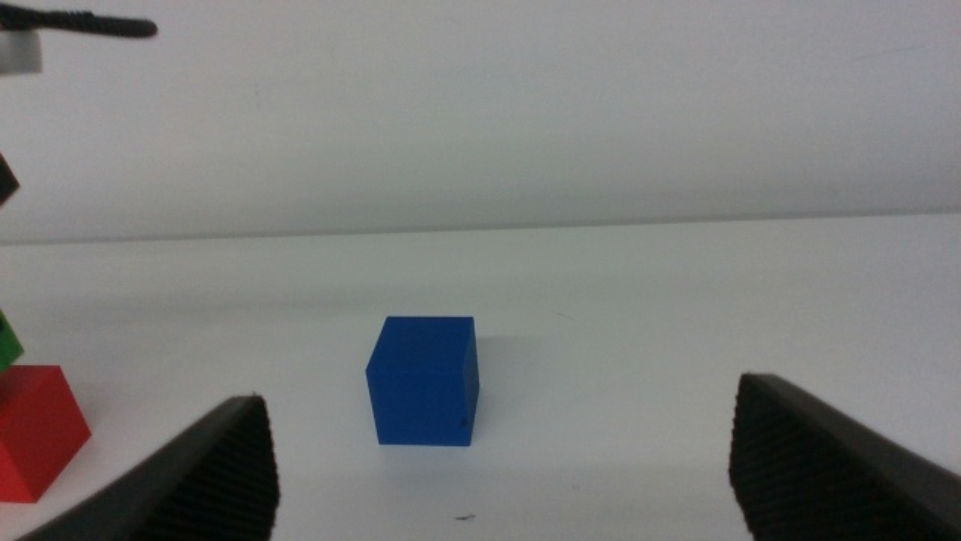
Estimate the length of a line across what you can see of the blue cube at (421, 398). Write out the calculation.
Actual size ~ 6.7 cm
Edges: (420, 444), (423, 317)
Size in pixels = sqrt((423 - 420)**2 + (444 - 317)**2) = 127 px
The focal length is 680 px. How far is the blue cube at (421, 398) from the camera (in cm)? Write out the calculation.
Distance = focal length * actual size / size in pixels = 680 * 6.7 / 127 = 35.9 cm
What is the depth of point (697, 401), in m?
0.387
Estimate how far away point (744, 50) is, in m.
0.572
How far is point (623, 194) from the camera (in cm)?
64.4
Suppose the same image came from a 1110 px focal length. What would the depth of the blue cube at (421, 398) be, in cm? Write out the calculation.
Distance = focal length * actual size / size in pixels = 1110 * 6.7 / 127 = 58.6 cm
